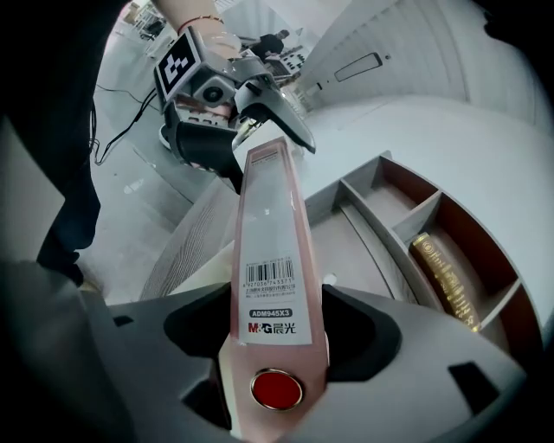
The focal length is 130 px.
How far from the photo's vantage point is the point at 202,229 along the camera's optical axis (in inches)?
9.45

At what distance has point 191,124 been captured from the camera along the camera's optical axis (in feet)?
0.313

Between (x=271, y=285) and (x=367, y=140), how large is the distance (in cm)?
118.1

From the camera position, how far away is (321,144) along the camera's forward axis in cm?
123.6

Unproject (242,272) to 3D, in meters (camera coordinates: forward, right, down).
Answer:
(0.083, -0.024, 0.034)

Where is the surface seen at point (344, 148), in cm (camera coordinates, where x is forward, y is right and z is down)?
(92.0, 53.9, -60.0)

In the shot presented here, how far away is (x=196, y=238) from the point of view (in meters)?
0.217

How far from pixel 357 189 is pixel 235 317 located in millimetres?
644

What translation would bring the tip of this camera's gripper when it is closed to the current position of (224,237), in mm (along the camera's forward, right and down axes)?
(173, -113, -17)

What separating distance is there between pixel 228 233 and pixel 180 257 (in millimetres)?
129

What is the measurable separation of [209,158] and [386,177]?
26.83 inches

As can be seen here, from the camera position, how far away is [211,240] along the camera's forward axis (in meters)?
0.245

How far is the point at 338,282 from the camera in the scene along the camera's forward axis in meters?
0.398

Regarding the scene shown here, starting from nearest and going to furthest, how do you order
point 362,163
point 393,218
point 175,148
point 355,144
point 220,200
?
point 175,148 → point 220,200 → point 393,218 → point 362,163 → point 355,144

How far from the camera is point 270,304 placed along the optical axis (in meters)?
0.067

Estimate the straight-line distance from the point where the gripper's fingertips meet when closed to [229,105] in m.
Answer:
0.194

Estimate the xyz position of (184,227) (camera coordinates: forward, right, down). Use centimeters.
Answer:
(20.7, -16.8, 1.1)

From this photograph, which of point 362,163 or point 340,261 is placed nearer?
point 340,261

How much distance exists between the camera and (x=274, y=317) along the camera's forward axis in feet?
0.207

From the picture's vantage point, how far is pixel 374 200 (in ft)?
1.610

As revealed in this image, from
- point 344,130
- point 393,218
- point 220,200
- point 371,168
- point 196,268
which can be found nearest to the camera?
point 196,268

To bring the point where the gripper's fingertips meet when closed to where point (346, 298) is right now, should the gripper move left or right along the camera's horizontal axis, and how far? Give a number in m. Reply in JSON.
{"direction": "right", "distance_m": 0.045}

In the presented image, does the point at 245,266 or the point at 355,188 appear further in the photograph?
the point at 355,188

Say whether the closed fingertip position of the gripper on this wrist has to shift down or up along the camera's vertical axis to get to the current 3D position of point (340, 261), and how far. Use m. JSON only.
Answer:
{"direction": "down", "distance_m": 0.093}

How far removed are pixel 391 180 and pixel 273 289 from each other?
662 millimetres

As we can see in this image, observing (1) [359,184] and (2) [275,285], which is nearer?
(2) [275,285]

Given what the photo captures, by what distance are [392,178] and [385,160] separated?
85 millimetres
